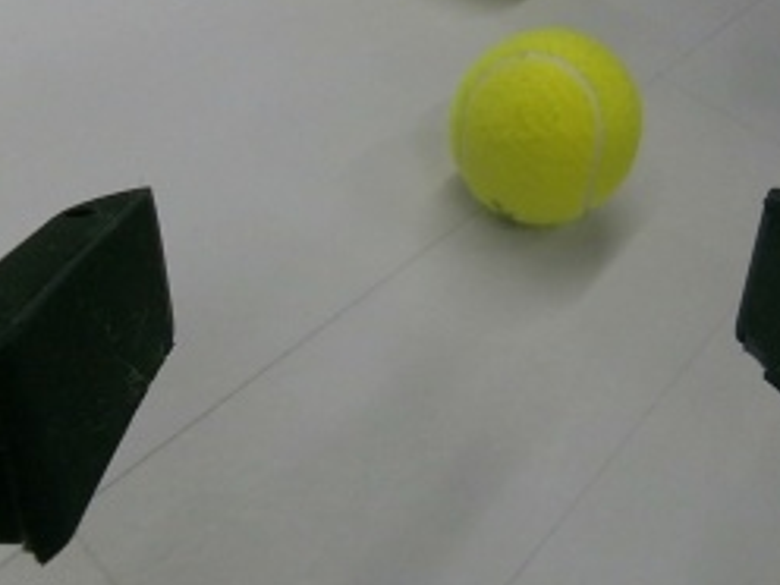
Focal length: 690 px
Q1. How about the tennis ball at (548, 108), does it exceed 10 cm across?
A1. No.

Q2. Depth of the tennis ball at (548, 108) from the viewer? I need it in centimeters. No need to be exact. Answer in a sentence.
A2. The tennis ball at (548, 108) appears at a camera distance of 21 cm.

